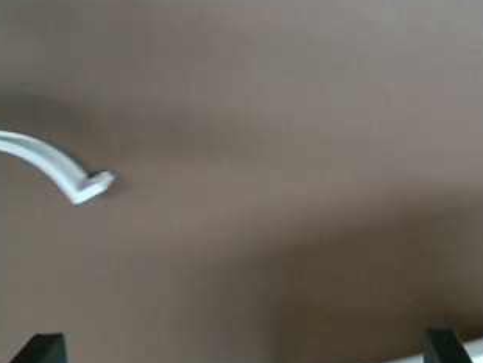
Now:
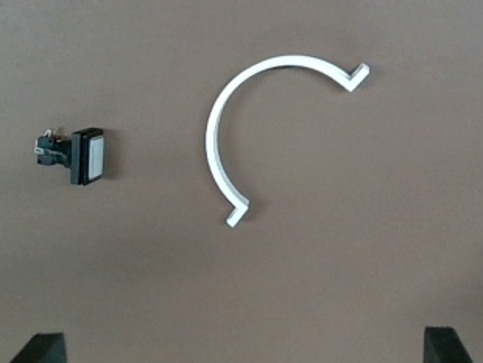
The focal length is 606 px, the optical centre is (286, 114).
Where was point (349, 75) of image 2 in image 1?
[83, 183]
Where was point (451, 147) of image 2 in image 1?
[183, 290]
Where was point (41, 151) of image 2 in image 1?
out of view
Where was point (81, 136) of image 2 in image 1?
out of view
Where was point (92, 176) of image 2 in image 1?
out of view
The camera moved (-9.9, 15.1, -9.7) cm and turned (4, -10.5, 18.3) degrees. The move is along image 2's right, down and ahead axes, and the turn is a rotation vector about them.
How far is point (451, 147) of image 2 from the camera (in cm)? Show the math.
Match in image 1: (183, 290)
Lens distortion: small
Without the rotation = (183, 290) rotated by (-4, 10.5, -18.3) degrees = (360, 342)
Disparity in y = 342 - 147 = 195 px
Pixels from centre = 342 - 114 = 228 px
Depth = (focal length * move down - pixels from centre * move ahead) / disparity = (606 * 15.1 - 228 * (-9.7)) / 195 = (9150.6 - (-2211.6)) / 195 = 11362.2 / 195 = 58.3 cm
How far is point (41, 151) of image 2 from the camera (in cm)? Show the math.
Match in image 1: out of view, so can't triangulate
Depth ~ 57.7 cm
